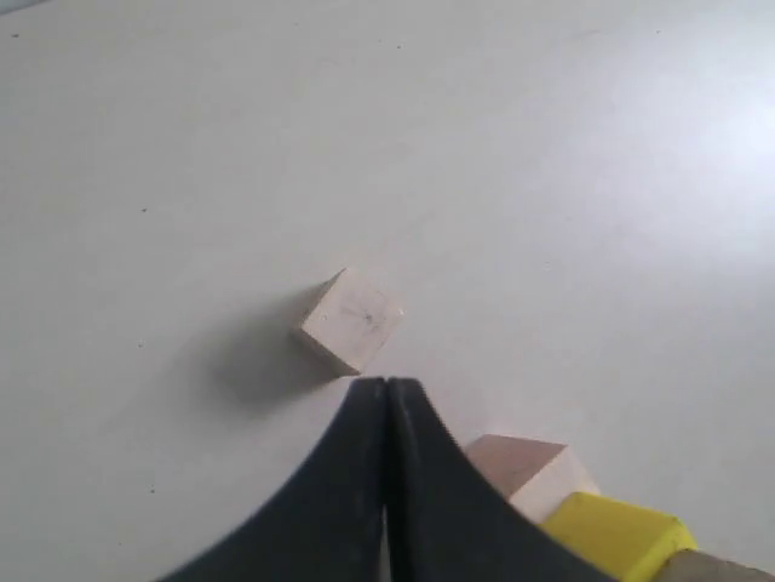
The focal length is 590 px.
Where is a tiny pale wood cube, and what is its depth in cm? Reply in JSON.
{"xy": [354, 318], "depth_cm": 30.0}
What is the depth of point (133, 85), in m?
0.329
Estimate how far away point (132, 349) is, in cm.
29.9
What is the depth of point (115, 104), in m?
0.323
